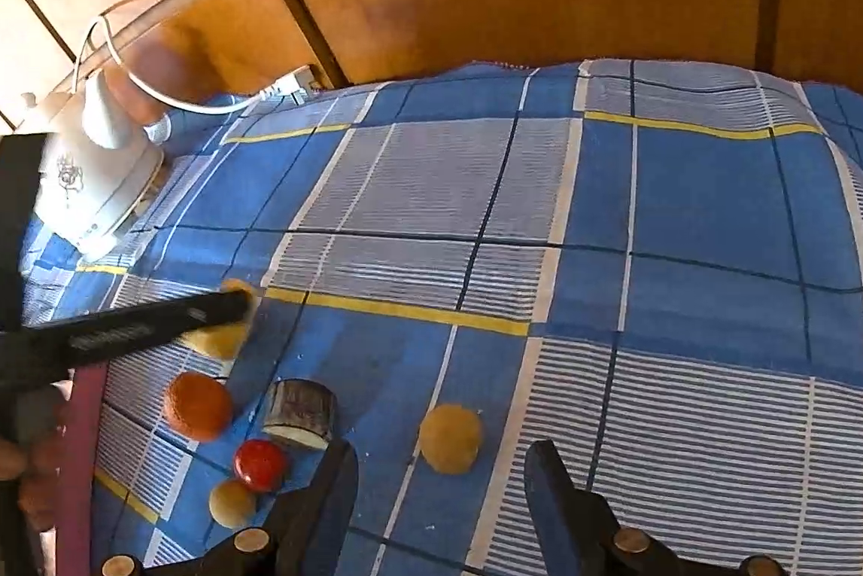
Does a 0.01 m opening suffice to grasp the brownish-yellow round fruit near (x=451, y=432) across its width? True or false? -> False.
